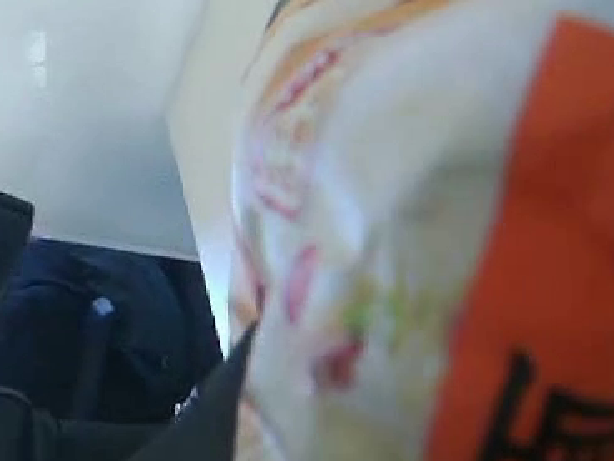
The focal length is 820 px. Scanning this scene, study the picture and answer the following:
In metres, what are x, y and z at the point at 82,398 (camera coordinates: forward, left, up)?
(1.380, 0.351, -0.263)

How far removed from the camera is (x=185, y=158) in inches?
32.82

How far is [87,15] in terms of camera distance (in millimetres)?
844

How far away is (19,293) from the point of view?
4.733ft

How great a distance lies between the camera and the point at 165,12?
2.834ft

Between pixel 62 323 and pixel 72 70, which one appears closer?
pixel 72 70

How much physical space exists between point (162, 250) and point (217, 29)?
1.120ft

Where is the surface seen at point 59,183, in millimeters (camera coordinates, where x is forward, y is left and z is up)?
(964, 278, 54)

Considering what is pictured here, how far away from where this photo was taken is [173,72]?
0.91 meters

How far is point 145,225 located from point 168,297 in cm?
52.4

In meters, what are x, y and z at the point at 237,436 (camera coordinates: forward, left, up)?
(0.087, 0.007, -0.021)

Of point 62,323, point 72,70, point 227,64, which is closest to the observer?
point 227,64

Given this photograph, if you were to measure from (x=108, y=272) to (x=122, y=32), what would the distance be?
72.8cm

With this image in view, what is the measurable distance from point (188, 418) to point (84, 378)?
136.7 cm

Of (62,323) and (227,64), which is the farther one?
(62,323)

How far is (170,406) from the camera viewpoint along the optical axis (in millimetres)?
1518

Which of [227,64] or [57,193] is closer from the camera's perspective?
[227,64]

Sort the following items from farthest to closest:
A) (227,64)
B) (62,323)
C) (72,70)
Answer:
(62,323) → (72,70) → (227,64)

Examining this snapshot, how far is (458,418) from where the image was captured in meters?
0.07

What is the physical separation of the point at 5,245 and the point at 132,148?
0.56 meters

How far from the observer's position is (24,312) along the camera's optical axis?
1.43 meters

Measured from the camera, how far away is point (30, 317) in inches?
56.25

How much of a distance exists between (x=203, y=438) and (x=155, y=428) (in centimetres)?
49.7
